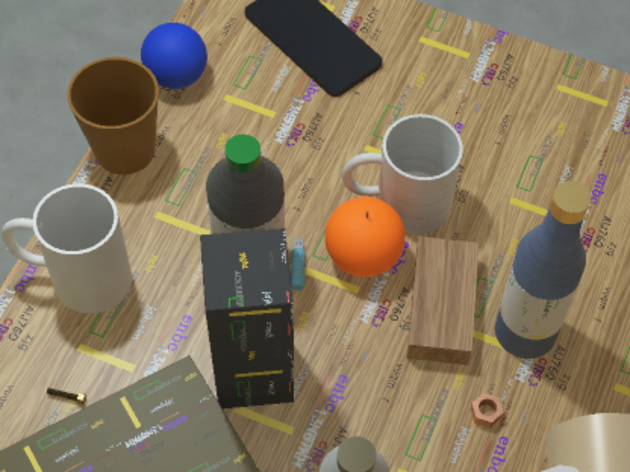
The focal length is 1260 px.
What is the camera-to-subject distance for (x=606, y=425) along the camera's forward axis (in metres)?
0.90

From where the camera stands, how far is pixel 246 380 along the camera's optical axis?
1.09 metres

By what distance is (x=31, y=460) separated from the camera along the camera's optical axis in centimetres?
108.8

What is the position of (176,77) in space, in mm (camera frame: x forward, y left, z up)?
(1282, 138, 158)

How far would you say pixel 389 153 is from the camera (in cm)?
122.0

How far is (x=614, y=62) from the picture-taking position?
2.39 meters

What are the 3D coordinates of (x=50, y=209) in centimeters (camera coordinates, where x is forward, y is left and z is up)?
(113.9, 23.3, 2.3)

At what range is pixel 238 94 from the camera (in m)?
1.32

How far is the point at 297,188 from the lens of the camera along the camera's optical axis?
1.26m

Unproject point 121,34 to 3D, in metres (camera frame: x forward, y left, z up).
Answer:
(2.404, 0.358, 0.376)

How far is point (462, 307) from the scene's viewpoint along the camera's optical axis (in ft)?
3.81

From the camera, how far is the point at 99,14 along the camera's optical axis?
2.43 metres

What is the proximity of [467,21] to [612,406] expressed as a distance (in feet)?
1.54
